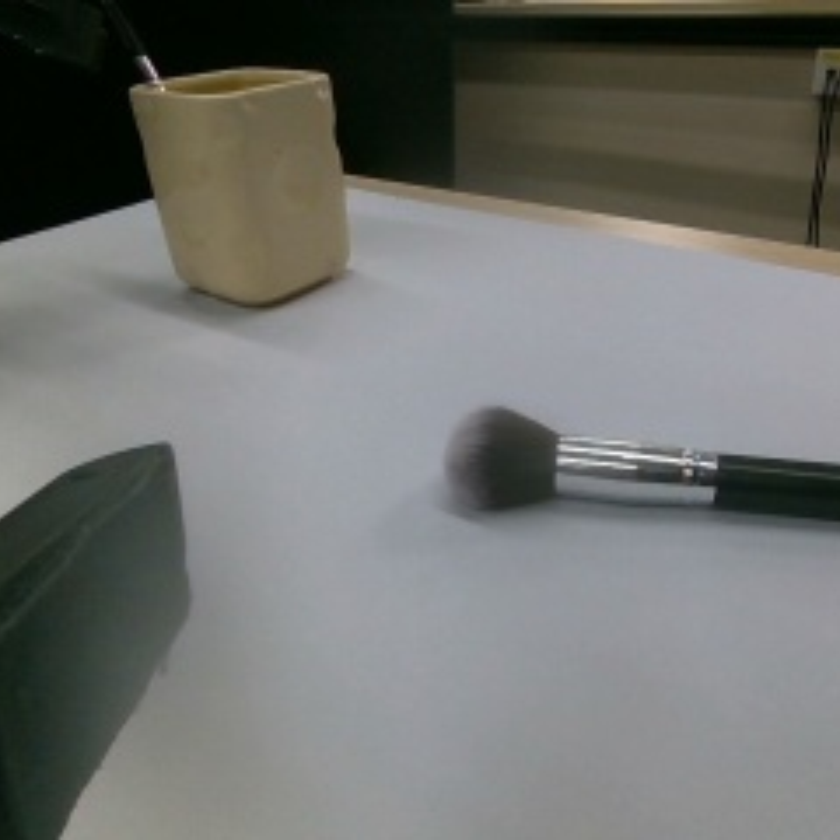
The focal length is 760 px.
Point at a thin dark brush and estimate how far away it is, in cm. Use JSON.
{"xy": [502, 449], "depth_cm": 24.1}
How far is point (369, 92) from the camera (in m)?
1.210
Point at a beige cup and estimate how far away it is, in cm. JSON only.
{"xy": [232, 124], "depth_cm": 35.5}
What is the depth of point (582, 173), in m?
1.607
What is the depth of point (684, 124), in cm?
144.9
